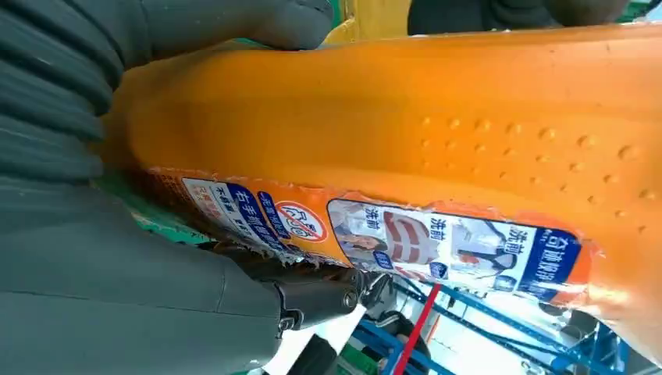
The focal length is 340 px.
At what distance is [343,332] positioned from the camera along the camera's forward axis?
1051 mm

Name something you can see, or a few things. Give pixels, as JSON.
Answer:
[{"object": "bottle", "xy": [437, 133]}]
